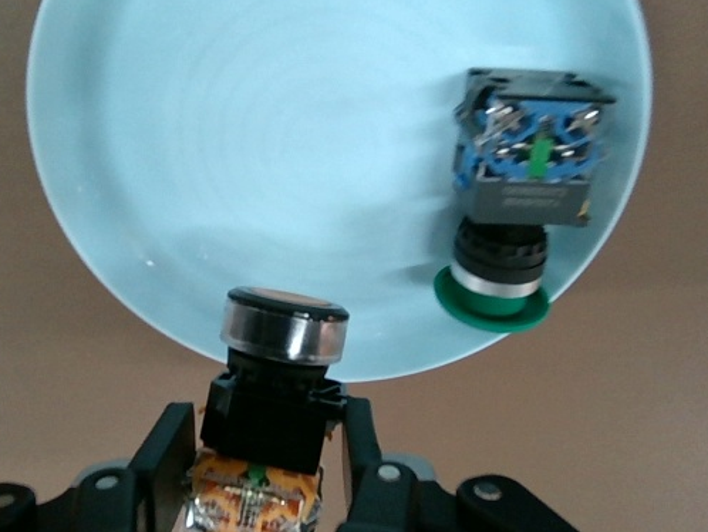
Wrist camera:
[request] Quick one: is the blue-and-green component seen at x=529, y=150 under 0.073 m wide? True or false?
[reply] true
